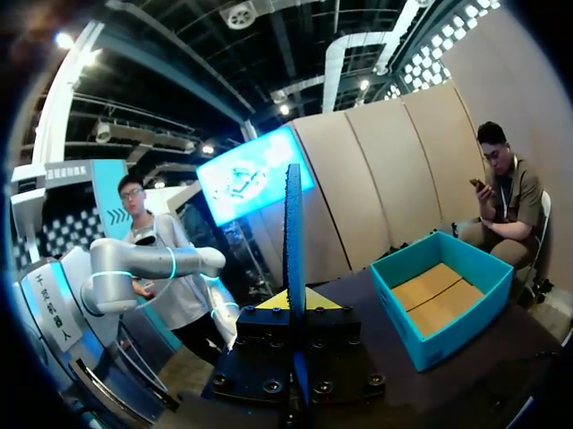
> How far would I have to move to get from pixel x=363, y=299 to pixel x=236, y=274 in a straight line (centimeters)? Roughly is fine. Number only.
195
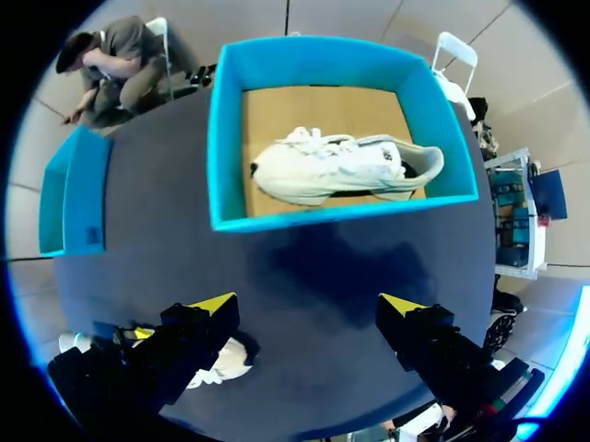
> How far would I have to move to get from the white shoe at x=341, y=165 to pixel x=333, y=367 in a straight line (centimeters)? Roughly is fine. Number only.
38
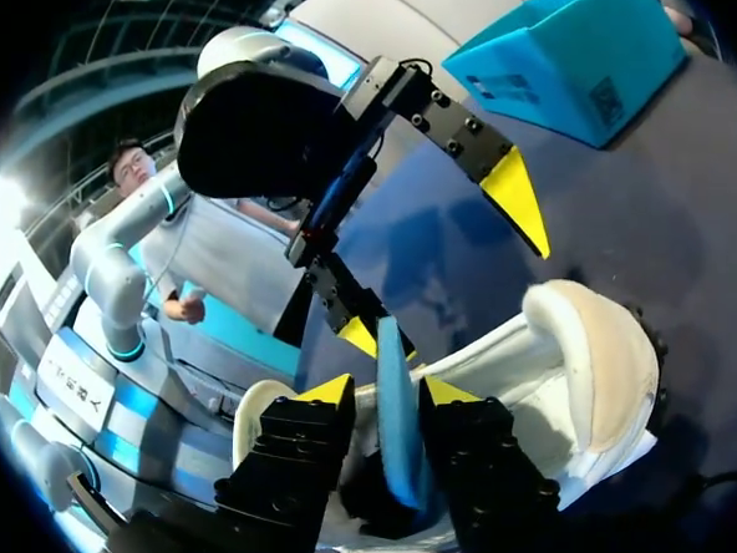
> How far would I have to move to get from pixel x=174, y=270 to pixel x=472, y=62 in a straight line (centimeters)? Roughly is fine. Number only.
113
